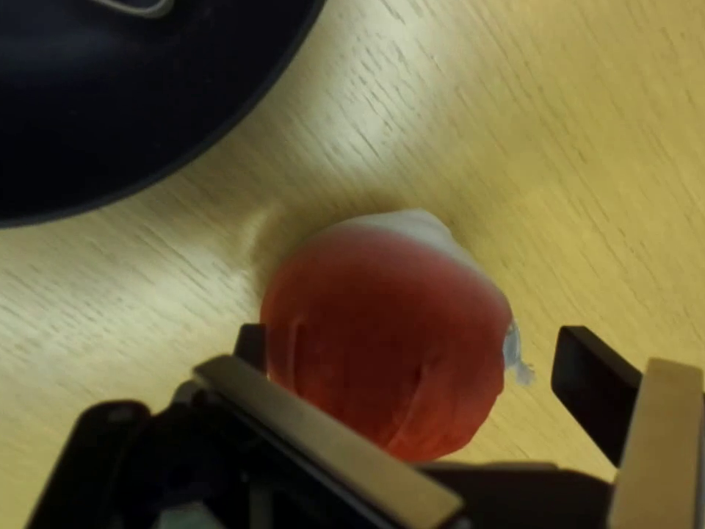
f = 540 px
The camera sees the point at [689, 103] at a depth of twenty-two centimetres.
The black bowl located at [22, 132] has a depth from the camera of fourteen centimetres.
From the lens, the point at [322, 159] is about nineteen centimetres away.
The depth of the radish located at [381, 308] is fifteen centimetres.
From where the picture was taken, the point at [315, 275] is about sixteen centimetres away.
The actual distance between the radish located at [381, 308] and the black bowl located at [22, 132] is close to eleven centimetres.
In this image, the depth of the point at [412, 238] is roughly sixteen centimetres.
